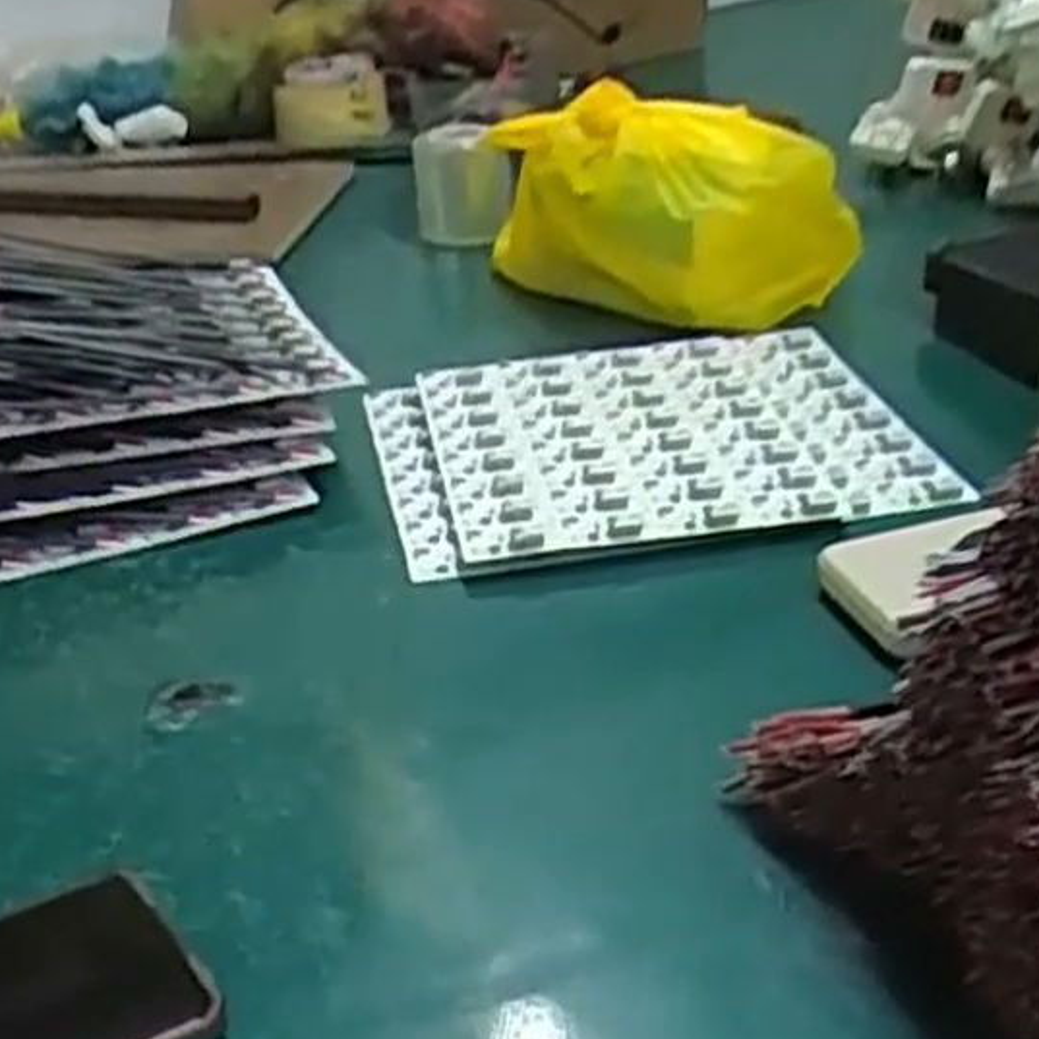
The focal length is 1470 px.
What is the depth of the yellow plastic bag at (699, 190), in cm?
80.3
